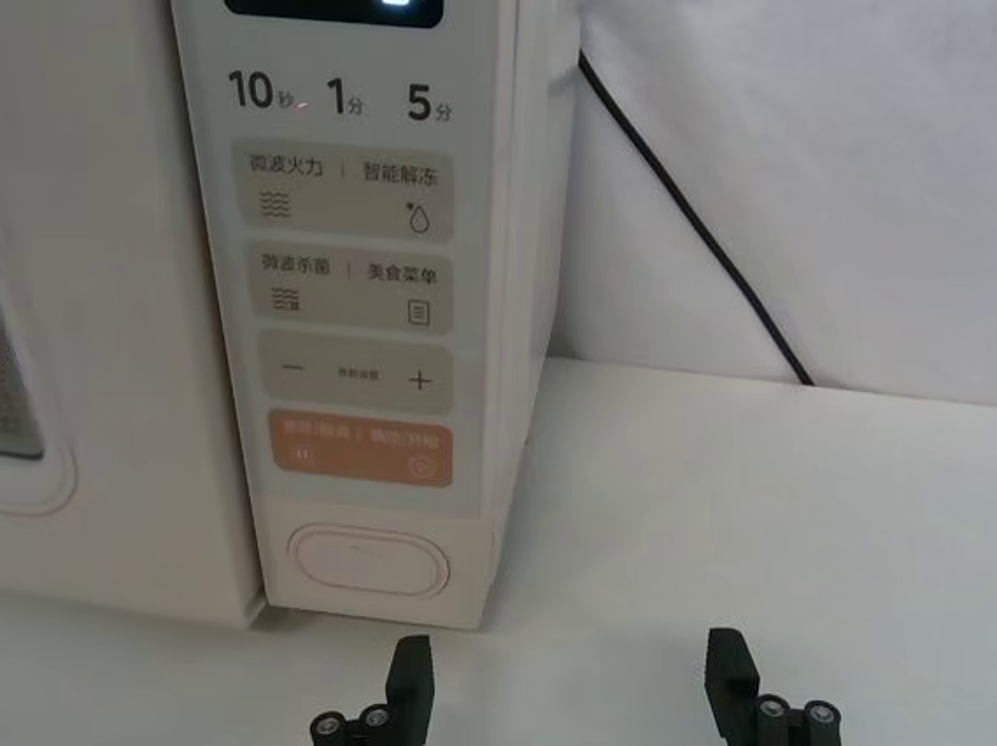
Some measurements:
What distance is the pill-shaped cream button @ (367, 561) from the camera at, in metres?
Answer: about 0.241 m
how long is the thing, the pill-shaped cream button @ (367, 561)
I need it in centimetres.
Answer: about 5.6 cm
